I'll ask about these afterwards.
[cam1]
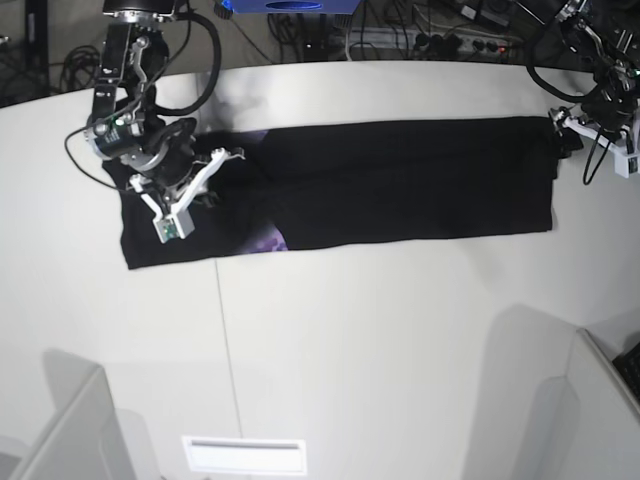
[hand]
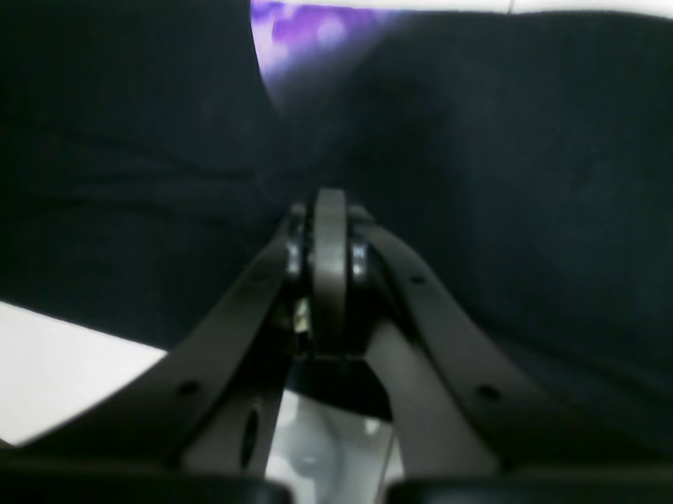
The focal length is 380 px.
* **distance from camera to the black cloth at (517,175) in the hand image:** 16.6cm
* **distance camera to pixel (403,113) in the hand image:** 17.5cm
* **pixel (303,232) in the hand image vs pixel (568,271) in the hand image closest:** pixel (303,232) in the hand image
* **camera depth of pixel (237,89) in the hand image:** 19.1cm
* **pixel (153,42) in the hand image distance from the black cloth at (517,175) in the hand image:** 19.3cm
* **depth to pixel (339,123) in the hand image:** 18.1cm
